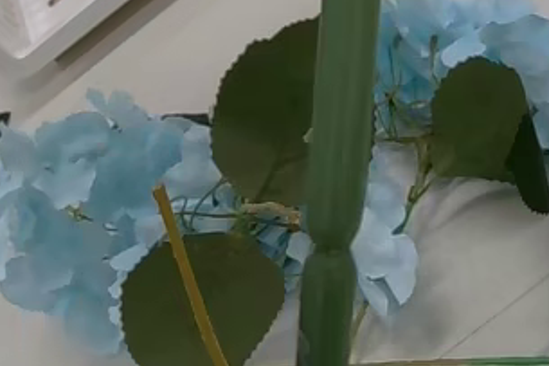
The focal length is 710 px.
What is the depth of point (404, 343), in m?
0.362
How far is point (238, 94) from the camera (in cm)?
36.9
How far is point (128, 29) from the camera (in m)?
0.656
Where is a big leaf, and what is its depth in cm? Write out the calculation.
Pixel: (261, 118)
Edge pixels: (255, 200), (268, 40)
Span in the image = √((268 - 255)² + (200 - 40)²) = 161 px
Real span ≈ 8.1 cm
Depth = focal length · real span / span in the image = 710 · 8.1 / 161 = 35.7 cm
